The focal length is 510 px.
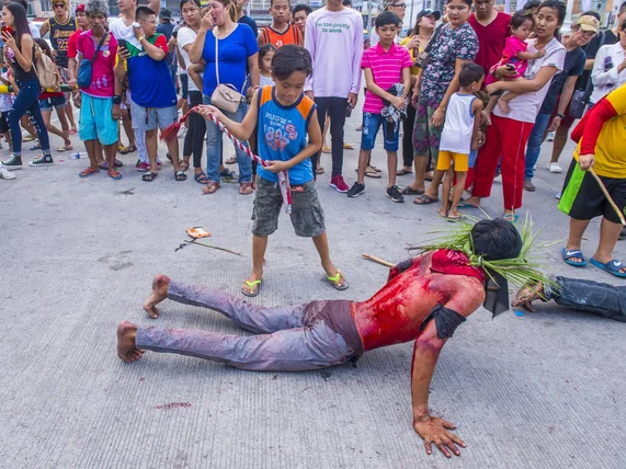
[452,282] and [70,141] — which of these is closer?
[452,282]

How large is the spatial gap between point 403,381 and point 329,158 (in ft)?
14.8

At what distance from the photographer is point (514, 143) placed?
4.53 metres

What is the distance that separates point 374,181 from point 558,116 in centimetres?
219

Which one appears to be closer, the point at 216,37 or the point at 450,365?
the point at 450,365

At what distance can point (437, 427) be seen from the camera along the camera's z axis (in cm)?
222

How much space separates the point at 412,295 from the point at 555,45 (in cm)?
308

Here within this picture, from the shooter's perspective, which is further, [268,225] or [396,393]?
[268,225]

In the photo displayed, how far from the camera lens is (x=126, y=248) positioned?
3.96 m

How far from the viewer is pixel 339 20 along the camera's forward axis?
17.0ft

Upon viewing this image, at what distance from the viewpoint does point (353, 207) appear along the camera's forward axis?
4996 mm

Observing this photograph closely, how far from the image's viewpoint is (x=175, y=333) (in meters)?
2.50

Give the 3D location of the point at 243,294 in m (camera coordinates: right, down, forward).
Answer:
(-0.46, 0.39, 3.34)

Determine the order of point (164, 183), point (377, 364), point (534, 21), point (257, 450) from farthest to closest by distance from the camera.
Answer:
point (164, 183), point (534, 21), point (377, 364), point (257, 450)

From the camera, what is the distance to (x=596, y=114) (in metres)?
3.54

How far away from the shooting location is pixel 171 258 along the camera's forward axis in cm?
382

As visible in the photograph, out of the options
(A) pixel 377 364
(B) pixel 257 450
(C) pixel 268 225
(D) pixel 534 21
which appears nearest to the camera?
(B) pixel 257 450

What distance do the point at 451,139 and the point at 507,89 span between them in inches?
24.6

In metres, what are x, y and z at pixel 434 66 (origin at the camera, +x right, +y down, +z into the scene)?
(1.19, -1.64, 4.95)

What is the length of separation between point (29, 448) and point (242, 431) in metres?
0.88

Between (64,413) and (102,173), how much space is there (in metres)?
4.10

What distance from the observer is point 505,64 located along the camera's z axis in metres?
4.48

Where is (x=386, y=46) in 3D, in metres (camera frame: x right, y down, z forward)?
(0.74, -1.90, 5.12)
